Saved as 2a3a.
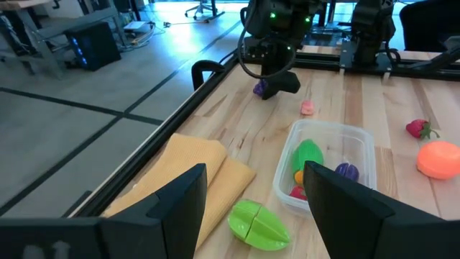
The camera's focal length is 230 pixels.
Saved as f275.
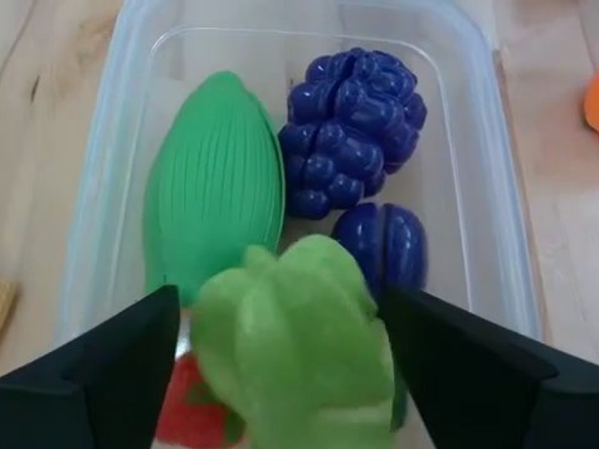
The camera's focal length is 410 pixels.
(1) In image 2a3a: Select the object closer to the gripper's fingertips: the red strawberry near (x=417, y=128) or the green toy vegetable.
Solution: green toy vegetable
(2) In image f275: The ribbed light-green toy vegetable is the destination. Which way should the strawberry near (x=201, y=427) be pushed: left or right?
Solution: right
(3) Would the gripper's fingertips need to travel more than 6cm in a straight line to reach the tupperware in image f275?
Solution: yes
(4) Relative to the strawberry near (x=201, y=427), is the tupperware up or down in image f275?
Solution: up
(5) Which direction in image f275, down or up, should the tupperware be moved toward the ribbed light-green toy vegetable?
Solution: down
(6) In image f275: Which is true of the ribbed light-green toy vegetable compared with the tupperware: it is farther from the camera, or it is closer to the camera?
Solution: closer
